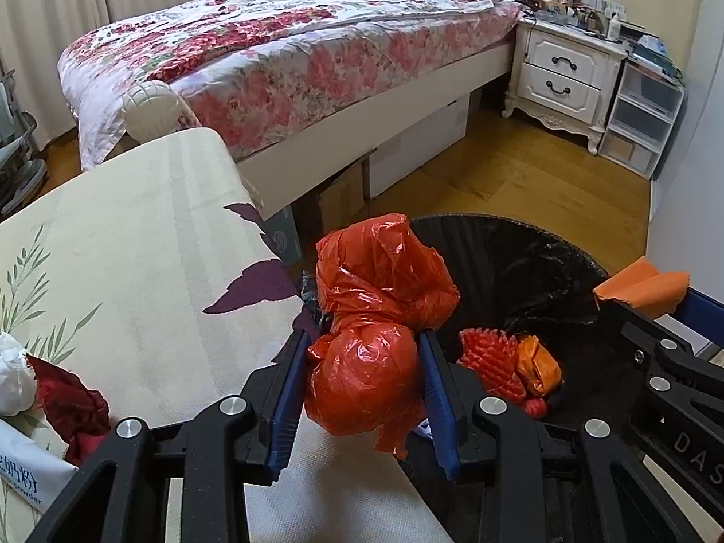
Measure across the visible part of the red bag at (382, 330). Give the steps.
True span ≈ 6.9 cm
Edges: (375, 428), (392, 213)
Span in pixels = sqrt((392 - 375)^2 + (428 - 213)^2) = 216 px
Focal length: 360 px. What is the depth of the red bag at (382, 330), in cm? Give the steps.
Distance from the camera = focal length * true span / span in pixels = 360 * 6.9 / 216 = 11.5 cm
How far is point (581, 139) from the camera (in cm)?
154.4
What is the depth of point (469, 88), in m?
1.287
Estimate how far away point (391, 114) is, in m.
0.969
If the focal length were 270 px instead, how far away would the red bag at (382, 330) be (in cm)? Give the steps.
Distance from the camera = focal length * true span / span in pixels = 270 * 6.9 / 216 = 8.6 cm
